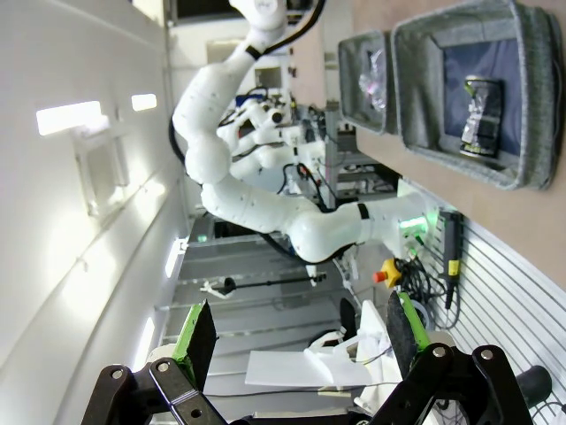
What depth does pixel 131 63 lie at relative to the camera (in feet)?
11.408

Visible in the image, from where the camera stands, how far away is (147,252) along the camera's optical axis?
11.869 ft

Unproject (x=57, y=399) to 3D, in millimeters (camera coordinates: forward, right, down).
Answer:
(1480, -1446, 1155)

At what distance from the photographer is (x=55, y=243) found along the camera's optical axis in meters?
1.863

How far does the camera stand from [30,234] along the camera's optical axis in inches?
63.01

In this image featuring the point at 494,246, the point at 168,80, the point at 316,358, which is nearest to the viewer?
the point at 494,246

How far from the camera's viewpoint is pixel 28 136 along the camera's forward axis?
1.624 m

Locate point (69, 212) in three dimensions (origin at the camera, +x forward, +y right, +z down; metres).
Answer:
(2.094, -1.612, -0.060)

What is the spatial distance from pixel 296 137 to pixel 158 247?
2.628 metres

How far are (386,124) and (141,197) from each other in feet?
11.719

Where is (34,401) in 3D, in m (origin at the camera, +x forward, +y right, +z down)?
(1.267, -1.461, 1.069)

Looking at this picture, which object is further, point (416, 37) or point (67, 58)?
point (67, 58)

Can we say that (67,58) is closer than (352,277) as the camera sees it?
Yes

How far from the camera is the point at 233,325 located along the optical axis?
3.816m

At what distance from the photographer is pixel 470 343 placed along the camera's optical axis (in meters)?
0.685

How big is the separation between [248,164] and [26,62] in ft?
5.820

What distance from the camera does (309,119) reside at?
7.176 ft

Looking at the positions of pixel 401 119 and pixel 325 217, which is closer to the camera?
pixel 401 119

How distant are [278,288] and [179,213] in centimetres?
211.0

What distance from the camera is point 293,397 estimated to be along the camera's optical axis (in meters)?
2.653

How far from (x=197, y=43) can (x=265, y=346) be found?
4.733 meters

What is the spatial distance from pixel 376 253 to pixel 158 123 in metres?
3.590

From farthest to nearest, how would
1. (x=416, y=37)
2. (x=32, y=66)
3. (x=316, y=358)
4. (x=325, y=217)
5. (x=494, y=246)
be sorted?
(x=32, y=66) → (x=316, y=358) → (x=325, y=217) → (x=494, y=246) → (x=416, y=37)
